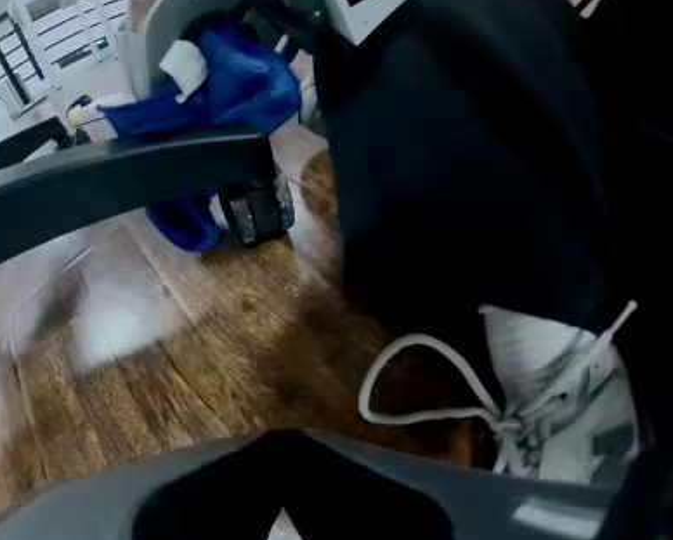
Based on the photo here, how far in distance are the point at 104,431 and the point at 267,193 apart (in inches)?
8.03

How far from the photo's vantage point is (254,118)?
141mm

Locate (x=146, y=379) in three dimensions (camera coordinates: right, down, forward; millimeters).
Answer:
(-130, 74, 140)

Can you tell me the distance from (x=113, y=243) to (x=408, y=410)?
299 millimetres

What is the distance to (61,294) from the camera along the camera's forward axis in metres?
0.167

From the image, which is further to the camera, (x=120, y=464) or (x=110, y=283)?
(x=110, y=283)

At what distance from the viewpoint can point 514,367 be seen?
0.124 meters

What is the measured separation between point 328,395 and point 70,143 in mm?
480

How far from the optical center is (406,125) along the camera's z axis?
166 mm

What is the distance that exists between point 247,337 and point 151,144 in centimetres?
13.2

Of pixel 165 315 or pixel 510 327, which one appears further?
pixel 165 315

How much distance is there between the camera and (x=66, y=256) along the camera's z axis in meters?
0.193

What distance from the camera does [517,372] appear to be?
121 millimetres

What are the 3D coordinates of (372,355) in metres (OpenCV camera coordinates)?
(0.025, 0.057, 0.172)

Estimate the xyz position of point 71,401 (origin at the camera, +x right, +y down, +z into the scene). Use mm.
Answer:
(-194, 95, 118)

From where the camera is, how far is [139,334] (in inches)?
6.23

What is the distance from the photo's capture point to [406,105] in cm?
16.1

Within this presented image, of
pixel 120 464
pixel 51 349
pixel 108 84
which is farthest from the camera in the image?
pixel 108 84

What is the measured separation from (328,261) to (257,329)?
80 millimetres

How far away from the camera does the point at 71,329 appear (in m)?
0.150

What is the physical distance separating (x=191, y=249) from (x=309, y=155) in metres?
0.188

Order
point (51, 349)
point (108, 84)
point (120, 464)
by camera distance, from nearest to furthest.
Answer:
point (120, 464) → point (51, 349) → point (108, 84)
